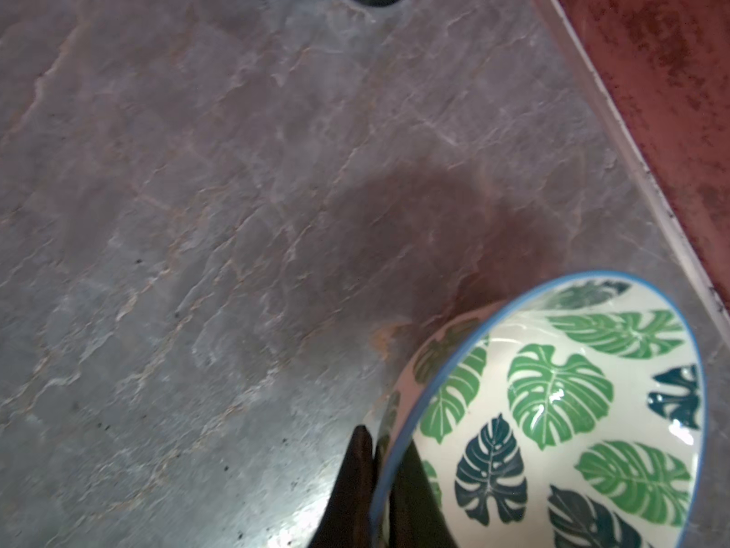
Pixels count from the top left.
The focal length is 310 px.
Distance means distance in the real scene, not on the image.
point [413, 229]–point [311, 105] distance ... 6.8 cm
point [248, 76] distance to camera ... 13.4 cm
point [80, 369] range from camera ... 13.2 cm
